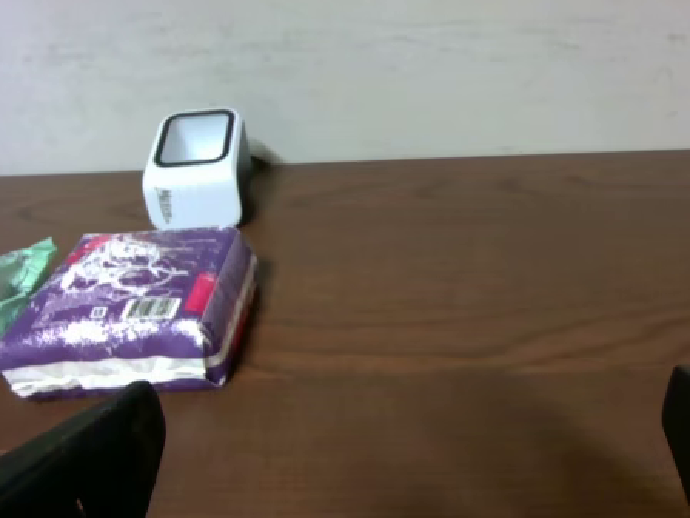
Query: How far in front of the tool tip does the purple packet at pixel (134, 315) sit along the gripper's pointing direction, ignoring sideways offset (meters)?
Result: 0.178 meters
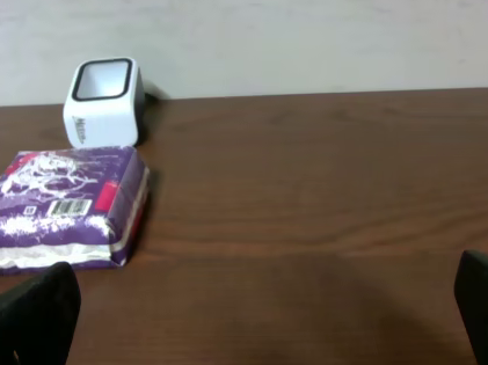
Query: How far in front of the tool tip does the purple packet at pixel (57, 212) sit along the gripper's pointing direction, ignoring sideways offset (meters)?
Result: 0.178 meters
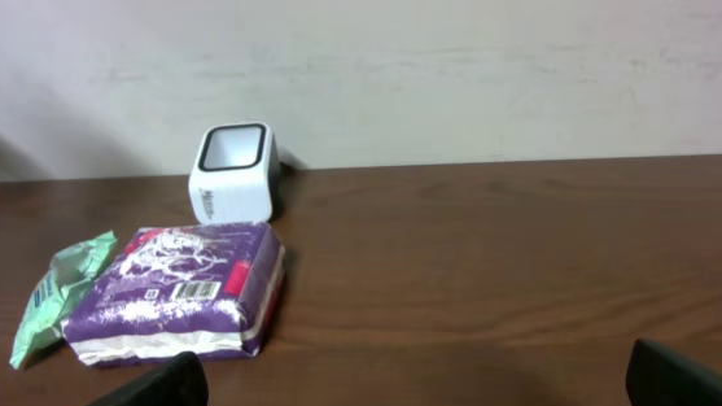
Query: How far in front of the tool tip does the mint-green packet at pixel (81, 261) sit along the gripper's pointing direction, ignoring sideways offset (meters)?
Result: 0.249 meters
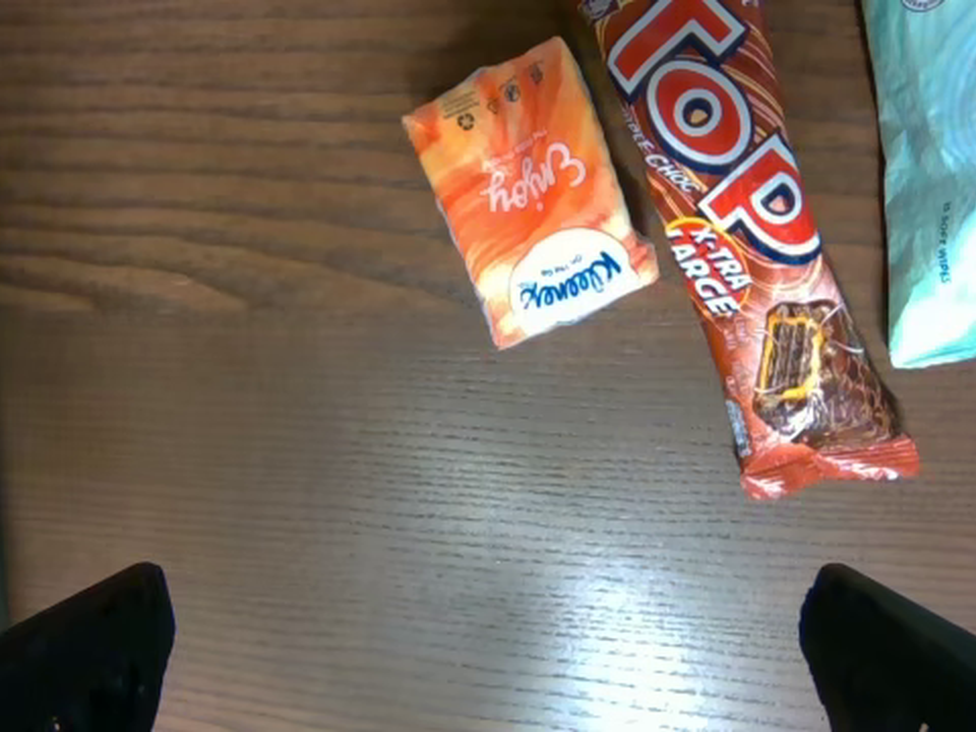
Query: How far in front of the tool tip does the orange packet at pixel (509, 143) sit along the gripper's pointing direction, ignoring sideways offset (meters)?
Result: 0.121 meters
